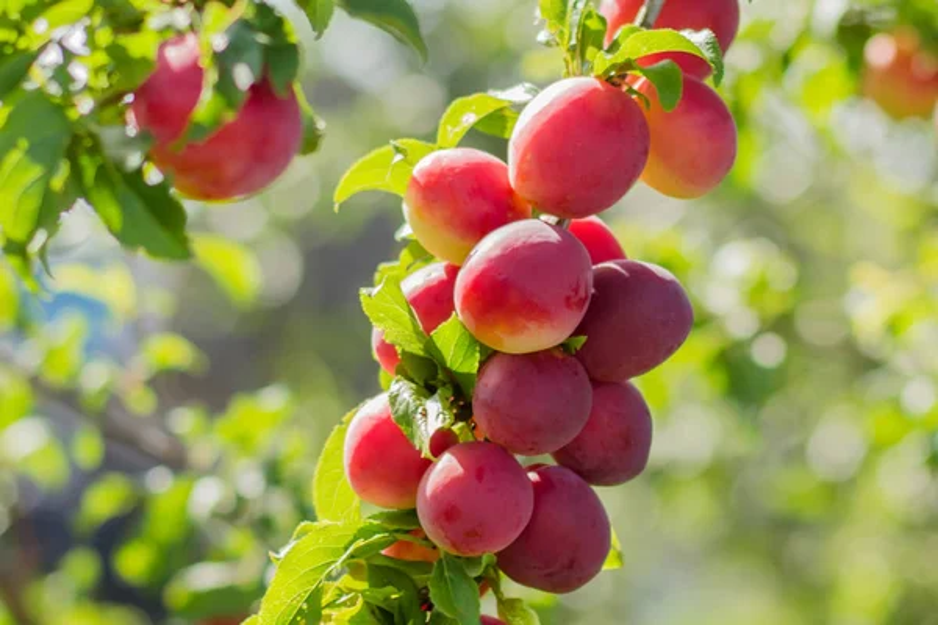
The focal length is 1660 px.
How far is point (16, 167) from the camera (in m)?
0.531
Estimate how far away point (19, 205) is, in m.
0.539
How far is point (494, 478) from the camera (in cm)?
49.4
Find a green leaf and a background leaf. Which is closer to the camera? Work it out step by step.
Green leaf: pixel (655, 46), depth ≈ 50.0 cm
Background leaf: pixel (335, 480), depth ≈ 55.8 cm
Compare the depths: 50.0 < 55.8
Answer: green leaf
